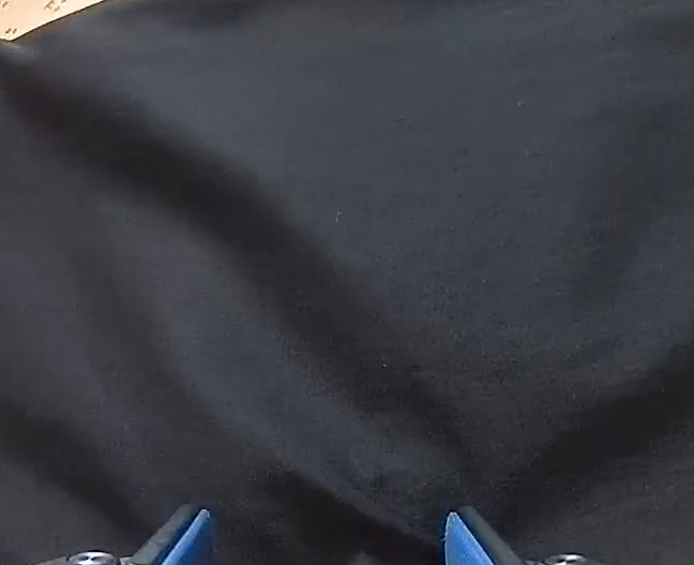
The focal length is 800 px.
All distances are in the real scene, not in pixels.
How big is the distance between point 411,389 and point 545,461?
29 millimetres

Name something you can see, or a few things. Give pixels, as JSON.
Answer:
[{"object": "pants", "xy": [461, 210]}]

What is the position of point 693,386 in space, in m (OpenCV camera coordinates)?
(0.061, 0.017, 0.131)

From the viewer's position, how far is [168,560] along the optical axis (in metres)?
0.10

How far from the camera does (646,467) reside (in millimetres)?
130

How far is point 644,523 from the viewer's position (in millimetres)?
126

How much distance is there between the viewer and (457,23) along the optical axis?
204mm

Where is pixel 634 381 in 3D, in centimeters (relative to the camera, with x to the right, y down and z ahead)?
(5.1, 1.7, 13.4)

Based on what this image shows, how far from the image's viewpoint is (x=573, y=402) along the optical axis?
0.14 meters

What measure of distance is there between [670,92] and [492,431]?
0.09 meters

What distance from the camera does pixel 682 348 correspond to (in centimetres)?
13.2

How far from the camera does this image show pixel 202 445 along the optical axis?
0.508 ft

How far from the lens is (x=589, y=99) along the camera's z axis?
0.581 feet
